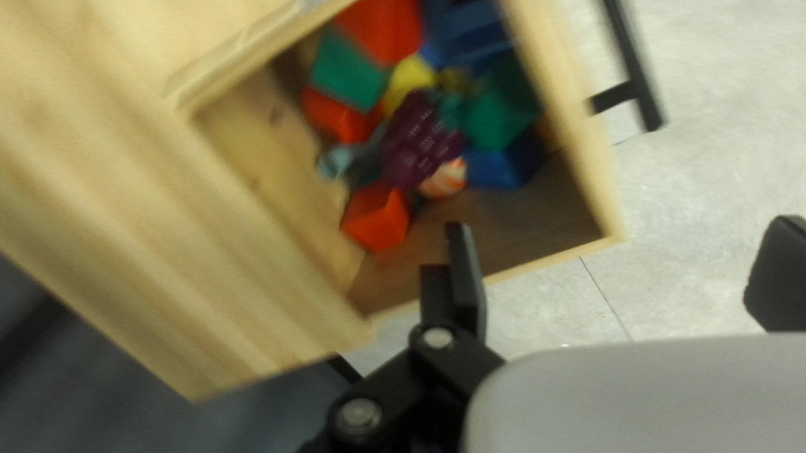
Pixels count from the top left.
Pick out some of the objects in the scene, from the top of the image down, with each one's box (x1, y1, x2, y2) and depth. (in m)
- green block: [310, 29, 391, 113]; 0.286 m
- green block: [463, 52, 542, 150]; 0.278 m
- yellow toy: [380, 53, 438, 117]; 0.308 m
- yellow toy: [439, 67, 475, 95]; 0.301 m
- red block: [302, 87, 383, 144]; 0.316 m
- purple toy grapes: [381, 90, 467, 190]; 0.298 m
- blue block: [463, 128, 546, 189]; 0.308 m
- orange striped toy: [418, 157, 467, 199]; 0.337 m
- red block: [342, 182, 409, 251]; 0.337 m

